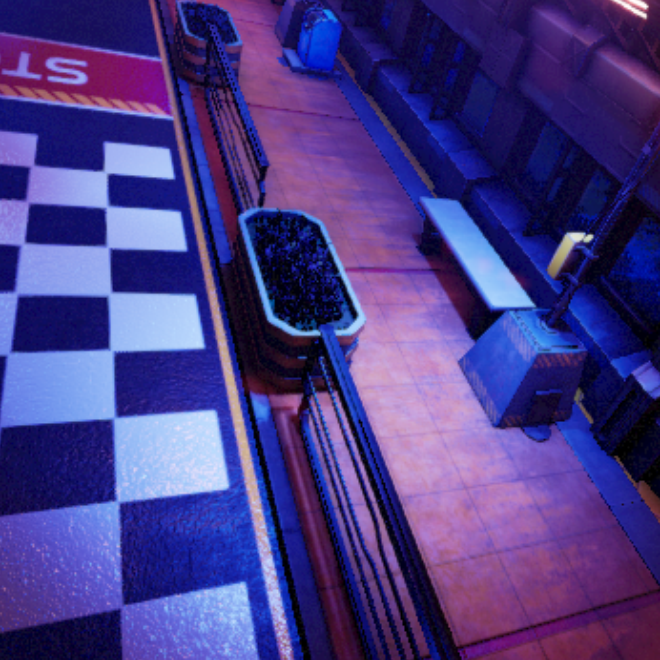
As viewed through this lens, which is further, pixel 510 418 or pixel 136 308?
pixel 136 308

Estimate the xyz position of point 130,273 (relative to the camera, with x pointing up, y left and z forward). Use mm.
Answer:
(681, 2336, 7665)

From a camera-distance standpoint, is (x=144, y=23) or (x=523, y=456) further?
(x=144, y=23)

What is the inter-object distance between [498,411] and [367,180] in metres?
5.35

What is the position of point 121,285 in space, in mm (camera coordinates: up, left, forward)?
(529, 2384, 7476)

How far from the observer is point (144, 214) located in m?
8.63

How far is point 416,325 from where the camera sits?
7800mm

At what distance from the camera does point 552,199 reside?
8992 mm

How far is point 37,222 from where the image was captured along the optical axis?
8015mm

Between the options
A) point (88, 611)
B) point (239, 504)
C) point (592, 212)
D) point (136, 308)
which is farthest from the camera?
point (592, 212)

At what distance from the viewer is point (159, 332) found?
23.0 feet

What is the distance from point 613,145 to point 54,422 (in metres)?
6.67

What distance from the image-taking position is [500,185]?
9.78 m

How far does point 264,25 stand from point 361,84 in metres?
3.51

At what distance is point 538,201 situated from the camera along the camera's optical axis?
332 inches

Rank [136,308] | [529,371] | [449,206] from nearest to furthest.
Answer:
1. [529,371]
2. [136,308]
3. [449,206]

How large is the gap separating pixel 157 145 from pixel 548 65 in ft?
20.0

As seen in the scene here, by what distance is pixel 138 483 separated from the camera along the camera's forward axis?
5597 mm

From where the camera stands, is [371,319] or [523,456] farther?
[371,319]

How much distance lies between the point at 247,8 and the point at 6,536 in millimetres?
14943

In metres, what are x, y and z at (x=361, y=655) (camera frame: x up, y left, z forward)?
(-2.46, -0.26, 4.64)

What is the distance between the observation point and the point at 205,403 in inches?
252

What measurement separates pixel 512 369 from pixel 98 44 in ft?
35.1
